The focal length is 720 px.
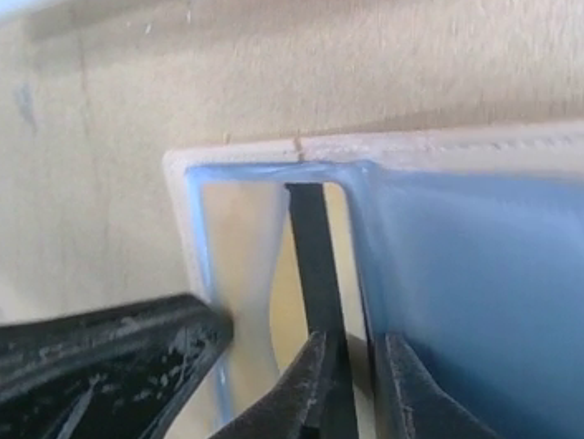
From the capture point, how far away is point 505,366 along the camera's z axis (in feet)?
0.404

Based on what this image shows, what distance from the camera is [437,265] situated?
132 millimetres

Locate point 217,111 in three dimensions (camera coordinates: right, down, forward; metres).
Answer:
(-0.018, -0.026, 0.179)

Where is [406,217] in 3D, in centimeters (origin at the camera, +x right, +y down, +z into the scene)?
(2.2, 0.0, 13.6)

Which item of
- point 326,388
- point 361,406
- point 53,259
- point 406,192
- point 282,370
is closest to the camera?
point 326,388

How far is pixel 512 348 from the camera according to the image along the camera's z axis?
0.121 metres

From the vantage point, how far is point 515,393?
12.3 centimetres

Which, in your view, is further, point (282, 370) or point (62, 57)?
point (62, 57)

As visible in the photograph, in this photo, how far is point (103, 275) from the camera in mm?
262

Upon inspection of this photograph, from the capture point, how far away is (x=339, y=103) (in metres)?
0.145

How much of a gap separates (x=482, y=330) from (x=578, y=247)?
26 millimetres

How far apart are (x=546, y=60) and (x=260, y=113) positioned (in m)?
0.074

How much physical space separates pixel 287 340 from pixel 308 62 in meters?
0.066

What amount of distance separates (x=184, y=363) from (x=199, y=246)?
0.035 meters

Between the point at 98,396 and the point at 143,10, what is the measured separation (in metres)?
0.097

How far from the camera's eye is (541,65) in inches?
4.29

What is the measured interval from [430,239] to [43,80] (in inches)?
6.67

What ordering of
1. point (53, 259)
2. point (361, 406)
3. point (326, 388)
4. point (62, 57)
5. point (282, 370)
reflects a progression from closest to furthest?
1. point (326, 388)
2. point (361, 406)
3. point (282, 370)
4. point (62, 57)
5. point (53, 259)

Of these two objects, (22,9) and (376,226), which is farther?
(22,9)

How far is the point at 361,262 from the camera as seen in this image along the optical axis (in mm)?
146

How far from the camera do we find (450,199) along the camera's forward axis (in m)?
0.126

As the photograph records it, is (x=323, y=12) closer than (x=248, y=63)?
Yes

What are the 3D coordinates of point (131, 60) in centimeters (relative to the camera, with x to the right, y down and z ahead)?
(-4.3, -4.3, 20.3)
